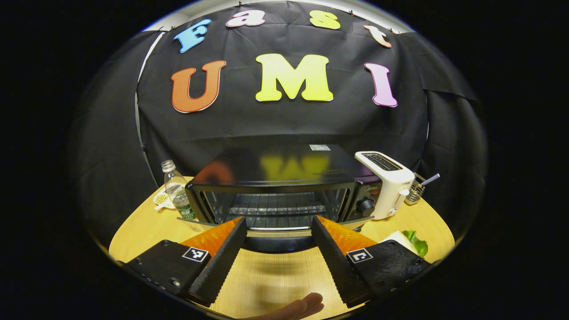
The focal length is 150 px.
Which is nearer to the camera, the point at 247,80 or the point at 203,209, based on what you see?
the point at 203,209

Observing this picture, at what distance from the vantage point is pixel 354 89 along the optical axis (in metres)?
0.511

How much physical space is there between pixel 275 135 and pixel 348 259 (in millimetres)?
585

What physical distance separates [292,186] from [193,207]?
0.627 ft

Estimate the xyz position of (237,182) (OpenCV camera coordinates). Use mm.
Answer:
(-68, 33, 205)

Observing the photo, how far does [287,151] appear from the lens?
1.098ft

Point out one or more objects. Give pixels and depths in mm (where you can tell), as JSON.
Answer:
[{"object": "little dish", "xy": [161, 200]}, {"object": "white toaster", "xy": [390, 182], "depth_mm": 259}, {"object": "clear bottle", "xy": [178, 193]}, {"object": "black electric oven", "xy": [284, 178], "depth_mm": 213}, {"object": "small wire holder", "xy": [418, 189]}]

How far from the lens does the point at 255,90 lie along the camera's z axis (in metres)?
0.540

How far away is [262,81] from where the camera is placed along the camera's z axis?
0.526 metres

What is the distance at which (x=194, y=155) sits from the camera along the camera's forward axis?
63.0cm

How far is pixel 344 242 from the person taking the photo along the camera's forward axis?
0.087 m

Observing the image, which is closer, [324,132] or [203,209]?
[203,209]

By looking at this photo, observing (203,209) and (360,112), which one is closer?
(203,209)

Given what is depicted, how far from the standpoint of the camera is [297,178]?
0.214 meters

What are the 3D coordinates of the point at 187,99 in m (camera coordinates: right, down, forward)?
(-0.470, -0.358, 0.521)

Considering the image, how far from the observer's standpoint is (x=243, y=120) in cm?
58.4

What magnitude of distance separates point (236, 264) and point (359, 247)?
28.9 cm

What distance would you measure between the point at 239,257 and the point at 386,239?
1.226 feet
